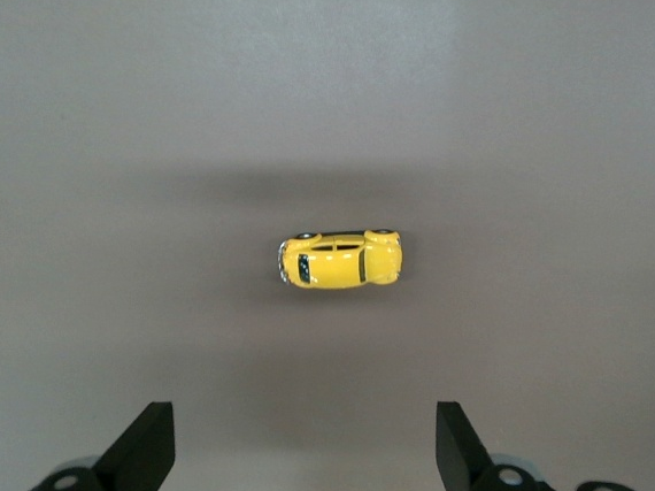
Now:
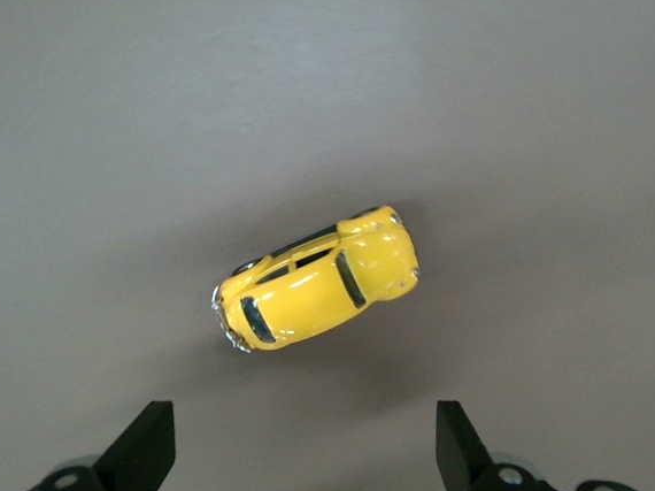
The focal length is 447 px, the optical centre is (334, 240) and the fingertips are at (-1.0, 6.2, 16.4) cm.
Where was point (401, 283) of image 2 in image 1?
[388, 277]
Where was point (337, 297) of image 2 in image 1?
[352, 273]
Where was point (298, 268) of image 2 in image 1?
[338, 249]
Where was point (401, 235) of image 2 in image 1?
[397, 251]
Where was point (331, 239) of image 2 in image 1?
[360, 239]
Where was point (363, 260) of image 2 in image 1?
[373, 258]
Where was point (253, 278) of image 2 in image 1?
[309, 245]
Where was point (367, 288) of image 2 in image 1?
[369, 273]
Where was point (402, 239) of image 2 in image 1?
[397, 253]
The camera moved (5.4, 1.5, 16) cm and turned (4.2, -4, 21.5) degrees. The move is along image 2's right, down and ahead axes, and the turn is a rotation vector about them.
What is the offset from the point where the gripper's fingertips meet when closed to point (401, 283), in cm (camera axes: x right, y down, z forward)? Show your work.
In image 1: (388, 277)
Lens distortion: small
Corrected for the turn = (388, 277) rotated by (-4.2, 4, -21.5) degrees = (436, 281)
Shift in x = 436 - 401 = 35 px
Pixels from centre = 436 - 334 = 102 px
Depth = (focal length * move right - pixels from centre * move ahead) / shift = (447 * 5.4 - 102 * 16) / 35 = (2413.8 - 1632) / 35 = 781.8 / 35 = 22.3 cm
Right of the camera = (x - centre x) * depth / focal length = (401 - 334) * 22.3 / 447 = 3.3 cm
Down from the camera = (y - centre y) * depth / focal length = (283 - 240) * 22.3 / 447 = 2.1 cm
Offset = (right, down, depth) - fingertips = (3.3, 2.1, 22.3) - (-1.0, 6.2, 16.4) = (4.3, -4.1, 5.9) cm
If I closed now, would that point be between the fingertips? no
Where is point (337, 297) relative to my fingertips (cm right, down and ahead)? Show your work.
In image 1: (352, 273)
Lens distortion: small
Corrected for the turn = (352, 273) rotated by (-4.2, 4, -21.5) degrees = (400, 291)
Shift in x = 400 - 337 = 63 px
Pixels from centre = 400 - 334 = 66 px
Depth = (focal length * move right - pixels from centre * move ahead) / shift = (447 * 5.4 - 66 * 16) / 63 = (2413.8 - 1056) / 63 = 1357.8 / 63 = 21.6 cm
Right of the camera = (x - centre x) * depth / focal length = (337 - 334) * 21.6 / 447 = 0.1 cm
Down from the camera = (y - centre y) * depth / focal length = (297 - 240) * 21.6 / 447 = 2.8 cm
Offset = (right, down, depth) - fingertips = (0.1, 2.8, 21.6) - (-1.0, 6.2, 16.4) = (1.1, -3.4, 5.2) cm
If I closed now, would that point be between the fingertips? no
